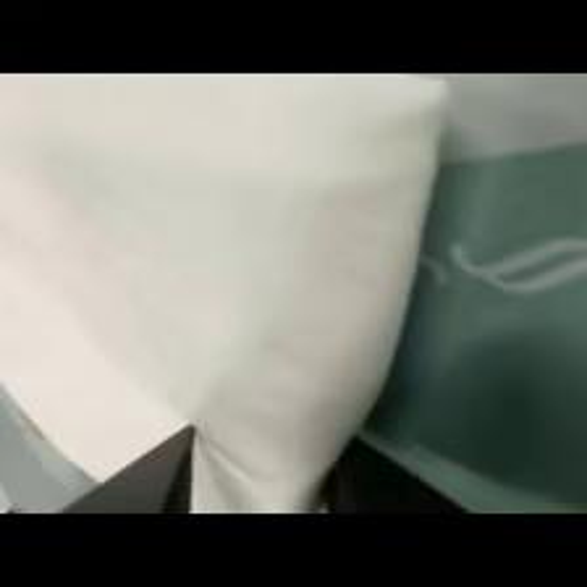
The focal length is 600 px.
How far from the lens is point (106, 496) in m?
0.138

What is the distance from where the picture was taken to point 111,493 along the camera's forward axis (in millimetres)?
139
